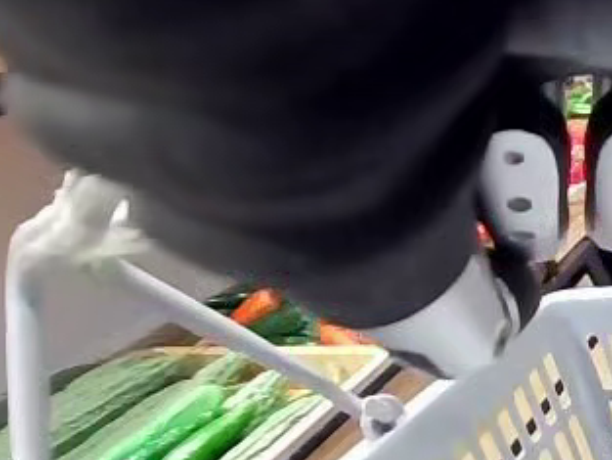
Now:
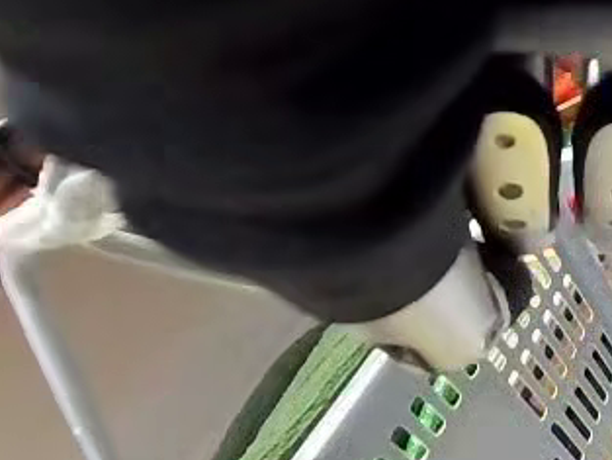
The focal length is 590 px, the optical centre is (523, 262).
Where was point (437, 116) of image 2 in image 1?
on the gripper
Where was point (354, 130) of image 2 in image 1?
on the gripper
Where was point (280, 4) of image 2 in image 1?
on the gripper
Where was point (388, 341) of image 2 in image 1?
on the gripper
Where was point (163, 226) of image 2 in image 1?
on the gripper
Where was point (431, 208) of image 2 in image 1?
on the gripper
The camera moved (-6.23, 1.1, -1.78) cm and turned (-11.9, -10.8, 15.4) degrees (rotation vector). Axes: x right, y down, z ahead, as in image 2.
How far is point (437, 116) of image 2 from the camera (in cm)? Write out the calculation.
Same point in image 1: it moves with the camera, so can't triangulate
Depth: about 6.7 cm
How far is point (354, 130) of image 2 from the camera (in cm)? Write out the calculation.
Same point in image 1: it moves with the camera, so can't triangulate
Depth: about 6.1 cm
